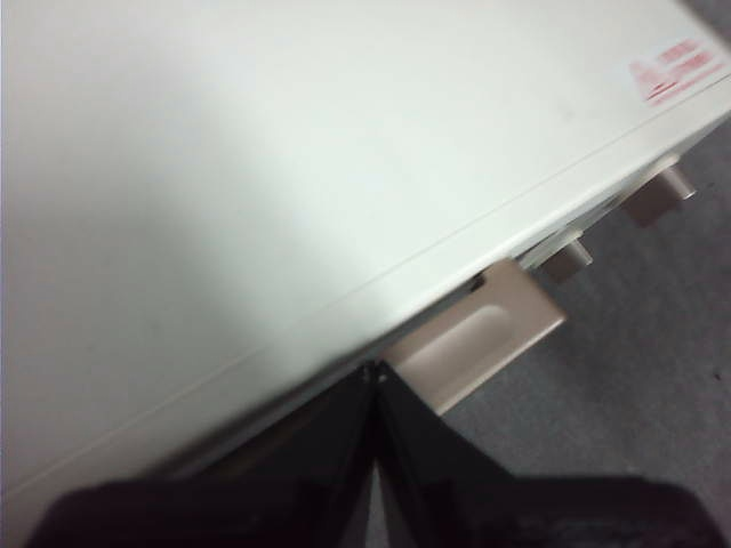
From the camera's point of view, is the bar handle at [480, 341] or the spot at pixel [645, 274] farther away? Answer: spot at pixel [645, 274]
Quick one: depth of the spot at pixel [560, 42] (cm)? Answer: 19.5
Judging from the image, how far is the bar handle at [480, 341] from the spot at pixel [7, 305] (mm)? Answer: 121
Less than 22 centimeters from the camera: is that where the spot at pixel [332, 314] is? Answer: yes
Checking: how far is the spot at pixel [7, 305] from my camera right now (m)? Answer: 0.122
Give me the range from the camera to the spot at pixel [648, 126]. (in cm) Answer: 18.7
